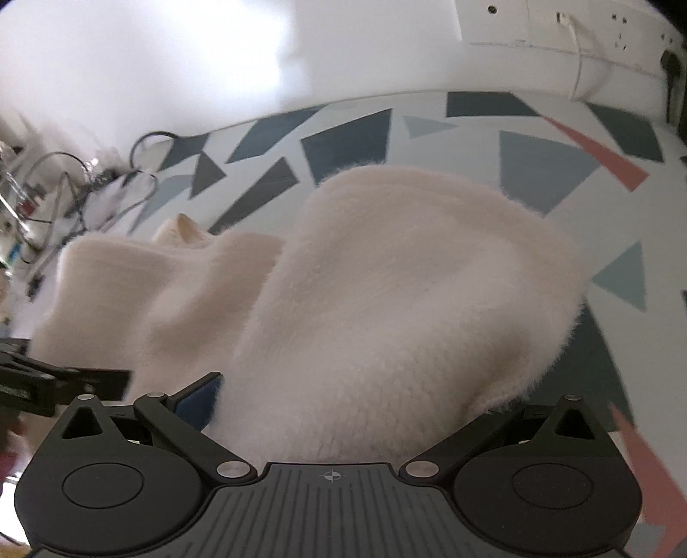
Question: What's the distance to the point at <578, 144> from the camera position? Use inches. A rough figure will do.
Answer: 8 inches

Question: Is the point at <306, 532> nearer the camera than the point at <442, 60> is? Write 1 for yes and 0 for no.
Answer: 1

Question: Judging from the image, how far is the point at <578, 144> from the point at <312, 23>? Use inches. A rough figure will do.
Answer: 13 inches

Question: Which has the larger depth value, the point at <312, 23> or the point at <471, 454>?
Answer: the point at <312, 23>

